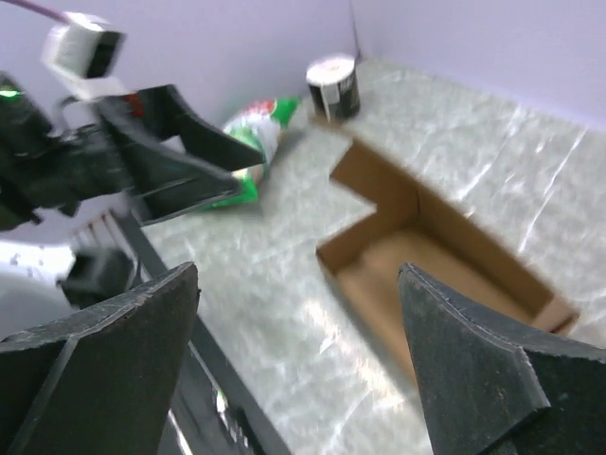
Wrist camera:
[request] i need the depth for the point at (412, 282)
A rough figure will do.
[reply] 13 cm
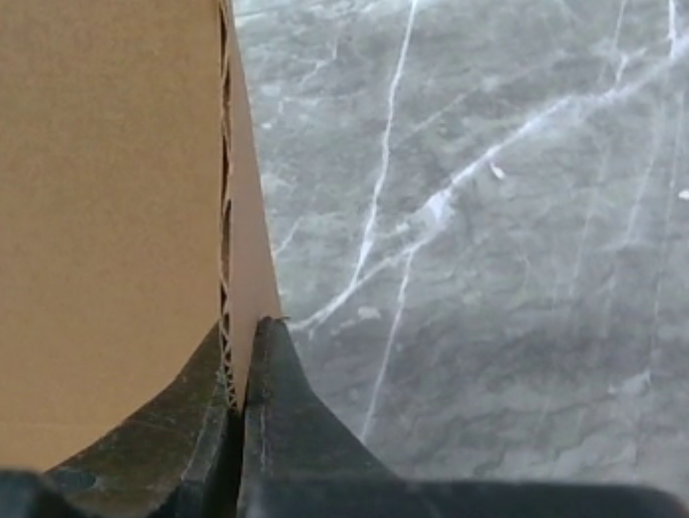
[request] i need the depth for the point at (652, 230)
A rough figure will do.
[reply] 33 cm
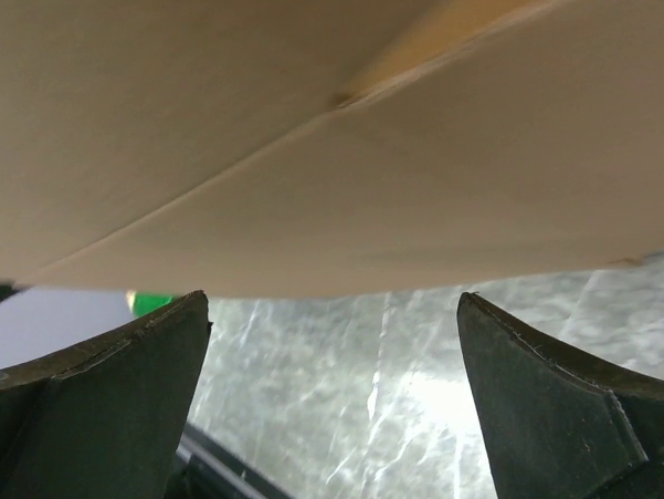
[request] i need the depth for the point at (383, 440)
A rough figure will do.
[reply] 34 cm
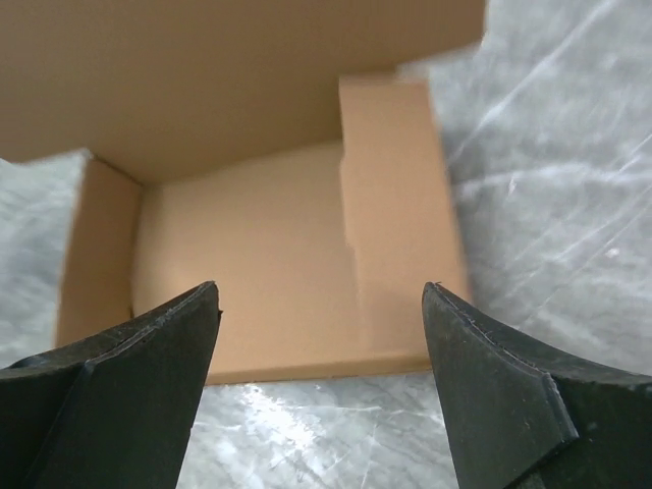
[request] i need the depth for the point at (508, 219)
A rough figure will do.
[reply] 28 cm
